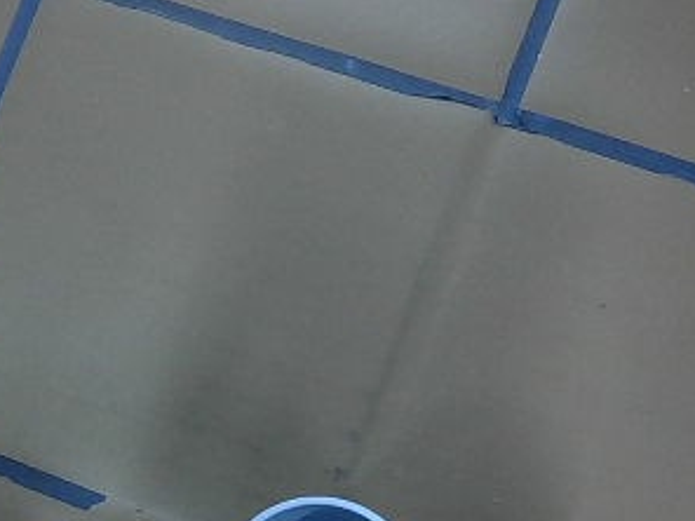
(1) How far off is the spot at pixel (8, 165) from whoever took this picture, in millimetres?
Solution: 549 millimetres.
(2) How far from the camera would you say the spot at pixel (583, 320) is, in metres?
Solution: 0.497 metres.
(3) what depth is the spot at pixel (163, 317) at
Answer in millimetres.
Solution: 523 millimetres.
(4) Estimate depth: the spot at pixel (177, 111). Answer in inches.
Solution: 21.4 inches.
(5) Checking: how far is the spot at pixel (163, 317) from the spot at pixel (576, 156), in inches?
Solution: 8.3 inches.
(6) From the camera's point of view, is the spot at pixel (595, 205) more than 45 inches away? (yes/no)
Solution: No.
